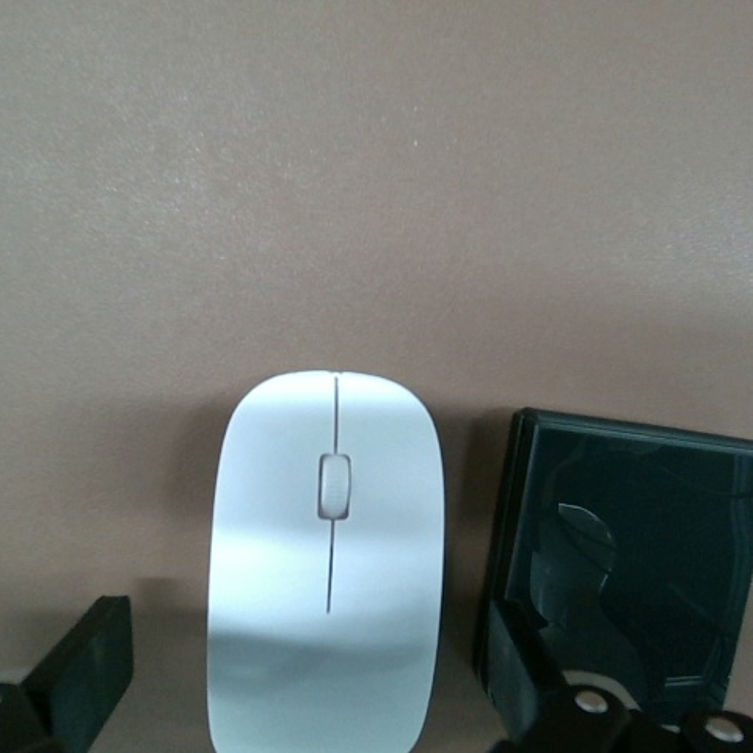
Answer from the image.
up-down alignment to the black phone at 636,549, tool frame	up by 18 mm
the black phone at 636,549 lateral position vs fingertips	right by 86 mm
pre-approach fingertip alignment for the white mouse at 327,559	right by 5 mm, then up by 20 mm
